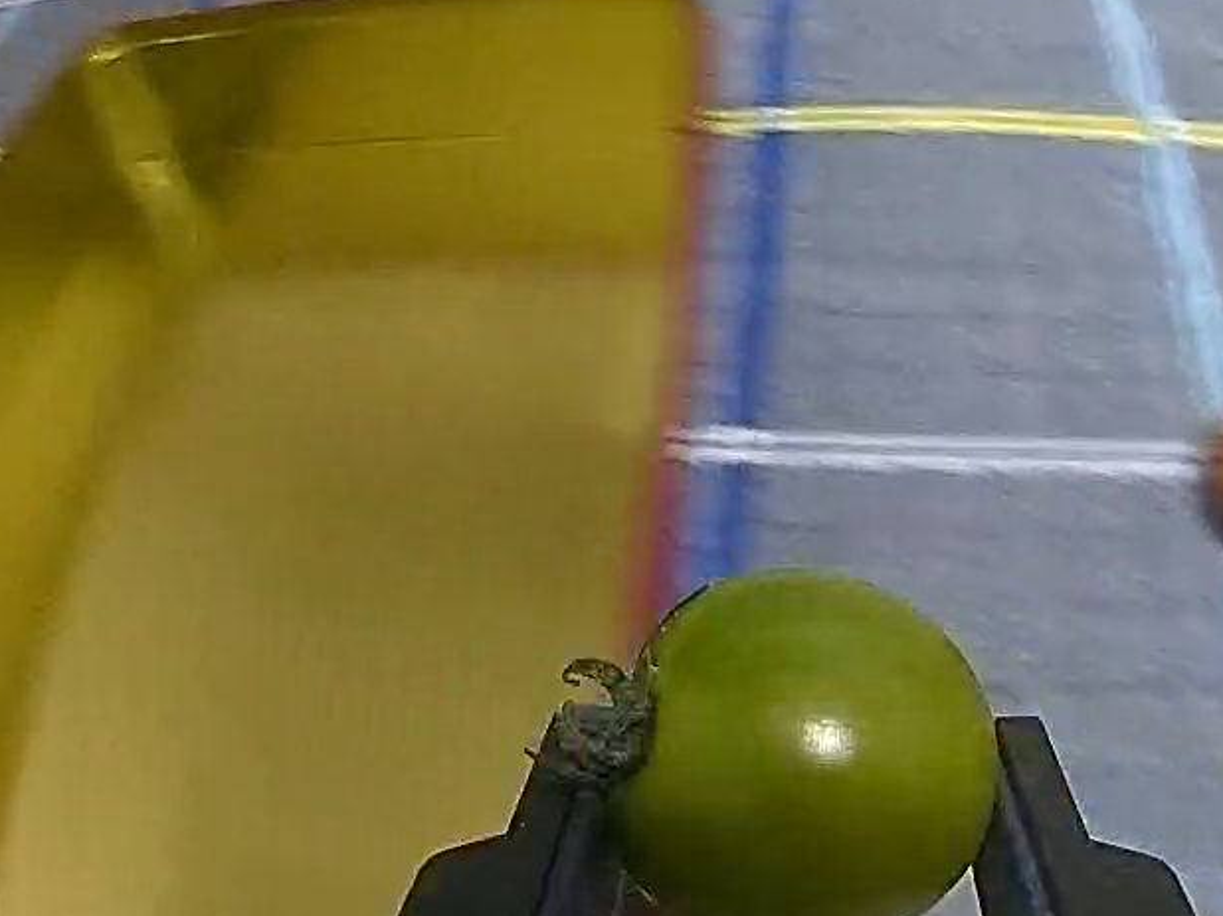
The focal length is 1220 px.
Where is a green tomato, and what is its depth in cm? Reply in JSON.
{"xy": [808, 792], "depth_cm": 9.7}
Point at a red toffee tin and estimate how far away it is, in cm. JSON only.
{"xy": [188, 511], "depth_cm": 24.0}
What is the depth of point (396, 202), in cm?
30.0
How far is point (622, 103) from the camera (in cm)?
29.5
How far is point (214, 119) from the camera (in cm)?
28.7
